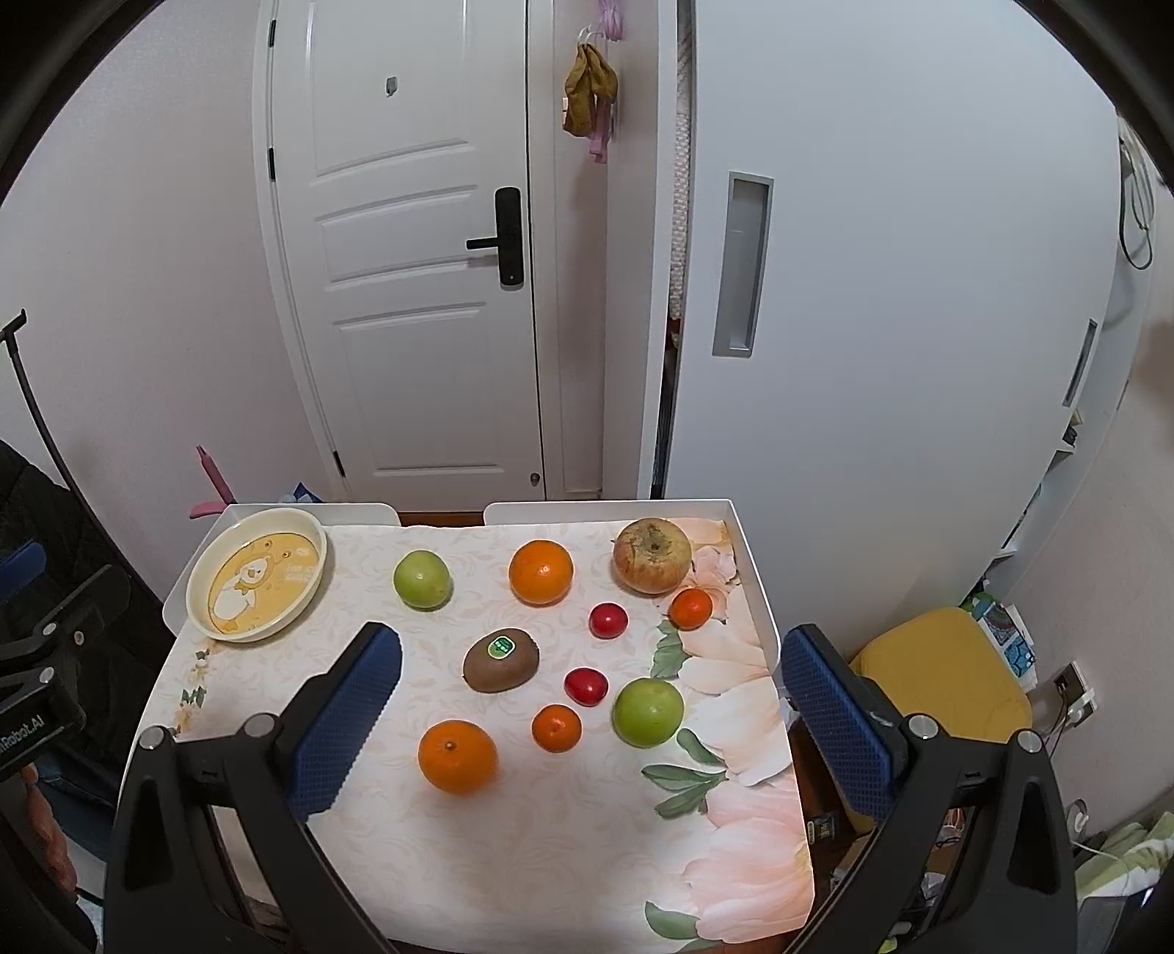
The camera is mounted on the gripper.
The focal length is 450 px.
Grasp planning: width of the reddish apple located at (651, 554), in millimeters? 72 mm.
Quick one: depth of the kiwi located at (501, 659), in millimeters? 333 mm.
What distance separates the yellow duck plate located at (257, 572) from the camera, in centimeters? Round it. 42 cm.
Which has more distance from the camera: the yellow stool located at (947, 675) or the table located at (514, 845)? The yellow stool.
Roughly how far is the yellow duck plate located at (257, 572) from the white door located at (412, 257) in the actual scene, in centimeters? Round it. 97 cm.
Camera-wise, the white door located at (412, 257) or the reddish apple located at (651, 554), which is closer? The reddish apple.
